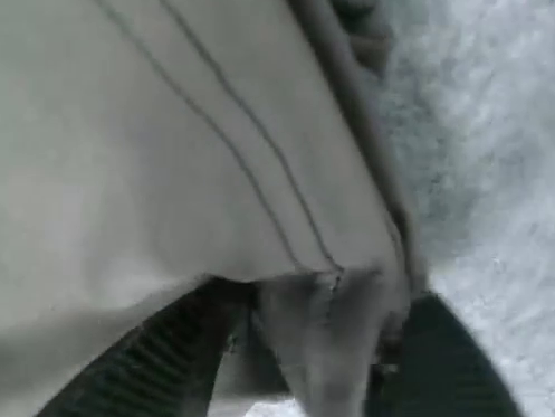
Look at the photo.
[request] Does the gap between the lens and the spot at pixel <451, 396> exceed 0.041 m?
[reply] Yes
[request] Judge whether the spot at pixel <480, 106> lies more than 0.16 m away from the camera.
[reply] No
[request] the depth at the spot at pixel <430, 31>?
[reply] Around 0.09 m
[request] quick q: the spot at pixel <489, 369> under 0.037 m from the cam?
[reply] No
[request] the depth at the spot at pixel <449, 250>?
[reply] Around 0.12 m
[request] Between the spot at pixel <449, 250> and the spot at pixel <185, 333>, how far is it?
[reply] Around 0.06 m
[request] Checking: how far is the spot at pixel <98, 385> from my camera right now?
[reply] Around 0.09 m
